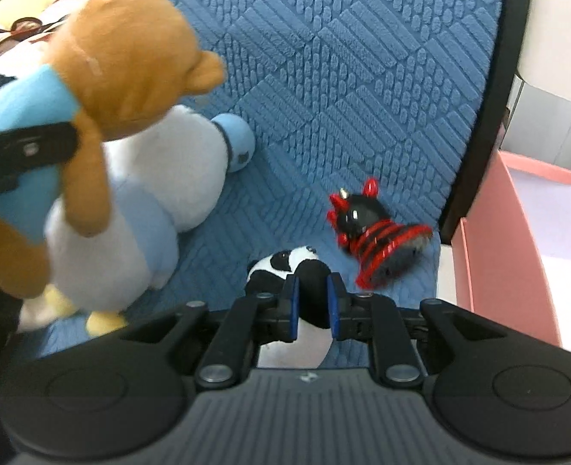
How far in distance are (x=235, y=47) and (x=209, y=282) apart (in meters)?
0.213

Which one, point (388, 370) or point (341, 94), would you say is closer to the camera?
point (388, 370)

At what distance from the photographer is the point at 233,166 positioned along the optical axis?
313mm

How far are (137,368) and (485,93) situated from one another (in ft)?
0.888

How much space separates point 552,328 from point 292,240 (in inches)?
8.88

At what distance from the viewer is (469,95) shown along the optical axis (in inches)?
8.14

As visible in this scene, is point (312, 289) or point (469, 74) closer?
point (312, 289)

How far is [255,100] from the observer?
1.000ft

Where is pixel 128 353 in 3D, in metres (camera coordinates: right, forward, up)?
(-0.036, 0.064, -0.027)

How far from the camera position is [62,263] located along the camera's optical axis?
18.7cm

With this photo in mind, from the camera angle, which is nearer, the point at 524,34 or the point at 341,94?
the point at 524,34

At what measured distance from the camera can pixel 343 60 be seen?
240 millimetres

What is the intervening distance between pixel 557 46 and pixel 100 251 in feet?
1.247

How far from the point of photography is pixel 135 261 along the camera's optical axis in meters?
0.219

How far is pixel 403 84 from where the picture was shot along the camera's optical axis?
9.07 inches

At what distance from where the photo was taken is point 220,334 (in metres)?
0.077

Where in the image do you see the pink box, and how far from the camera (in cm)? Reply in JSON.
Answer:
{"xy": [503, 240], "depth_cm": 19.1}

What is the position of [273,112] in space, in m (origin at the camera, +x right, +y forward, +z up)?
(-0.012, 0.305, 0.116)

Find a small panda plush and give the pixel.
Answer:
[292, 270]
